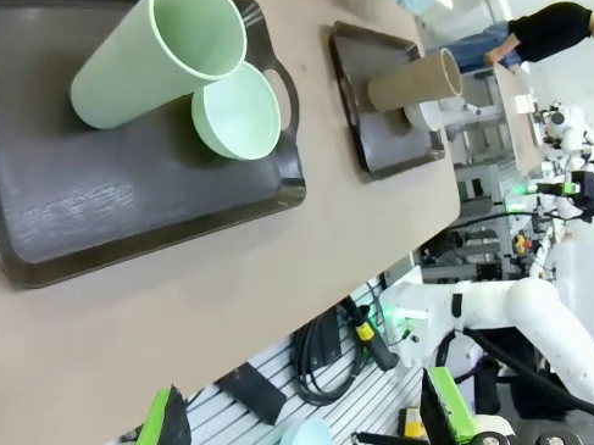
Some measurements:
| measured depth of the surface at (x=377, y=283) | 103.2 centimeters |
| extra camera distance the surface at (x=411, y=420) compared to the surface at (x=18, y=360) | 73.1 centimeters |
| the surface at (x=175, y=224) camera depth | 44.2 centimeters |
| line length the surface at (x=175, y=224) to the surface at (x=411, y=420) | 88.3 centimeters |
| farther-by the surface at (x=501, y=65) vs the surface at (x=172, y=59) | 205.1 centimeters |
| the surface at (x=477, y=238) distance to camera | 278.8 centimeters |
